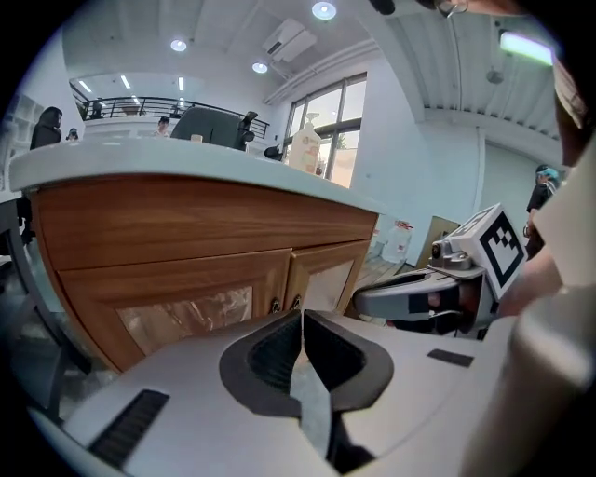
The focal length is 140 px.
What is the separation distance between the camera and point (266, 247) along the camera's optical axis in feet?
0.57

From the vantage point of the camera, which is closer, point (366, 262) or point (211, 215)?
point (211, 215)

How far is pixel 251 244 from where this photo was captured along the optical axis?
15.8 centimetres

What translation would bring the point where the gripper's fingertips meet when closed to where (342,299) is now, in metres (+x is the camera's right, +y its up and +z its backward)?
(0.126, -0.128, -0.295)

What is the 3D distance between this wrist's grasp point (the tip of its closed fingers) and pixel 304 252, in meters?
0.11

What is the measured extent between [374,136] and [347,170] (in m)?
0.97

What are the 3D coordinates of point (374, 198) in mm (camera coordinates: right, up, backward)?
(1445, 790, -2427)

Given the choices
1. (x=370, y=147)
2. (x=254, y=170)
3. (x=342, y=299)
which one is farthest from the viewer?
(x=370, y=147)

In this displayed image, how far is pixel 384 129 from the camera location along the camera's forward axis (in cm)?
205.0

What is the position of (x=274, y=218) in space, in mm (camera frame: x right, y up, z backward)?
(-29, 26, -166)

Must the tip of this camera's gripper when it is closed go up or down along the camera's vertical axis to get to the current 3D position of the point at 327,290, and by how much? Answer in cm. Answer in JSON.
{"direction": "down", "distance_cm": 6.5}

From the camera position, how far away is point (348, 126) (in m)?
2.79

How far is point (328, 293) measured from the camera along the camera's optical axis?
1.082 ft

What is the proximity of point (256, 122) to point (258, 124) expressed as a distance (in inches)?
4.27

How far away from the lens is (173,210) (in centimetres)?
9.4

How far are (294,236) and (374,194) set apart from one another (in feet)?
9.15

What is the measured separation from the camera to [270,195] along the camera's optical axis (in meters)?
0.15

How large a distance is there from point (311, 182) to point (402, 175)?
276.9 centimetres

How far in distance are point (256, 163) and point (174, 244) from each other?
0.343ft

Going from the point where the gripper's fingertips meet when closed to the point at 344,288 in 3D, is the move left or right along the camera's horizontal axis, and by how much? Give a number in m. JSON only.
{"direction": "right", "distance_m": 0.124}

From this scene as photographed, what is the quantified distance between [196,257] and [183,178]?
7.4 centimetres

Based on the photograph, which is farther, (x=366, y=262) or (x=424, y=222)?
(x=424, y=222)

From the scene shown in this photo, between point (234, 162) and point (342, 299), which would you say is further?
point (342, 299)

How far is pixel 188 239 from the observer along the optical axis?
0.362ft

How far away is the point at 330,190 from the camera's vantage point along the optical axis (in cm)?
18.7

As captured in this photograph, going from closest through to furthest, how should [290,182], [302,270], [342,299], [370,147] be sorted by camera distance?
[290,182]
[302,270]
[342,299]
[370,147]

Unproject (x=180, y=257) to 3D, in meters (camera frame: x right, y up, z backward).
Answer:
(-0.111, -0.016, -0.109)
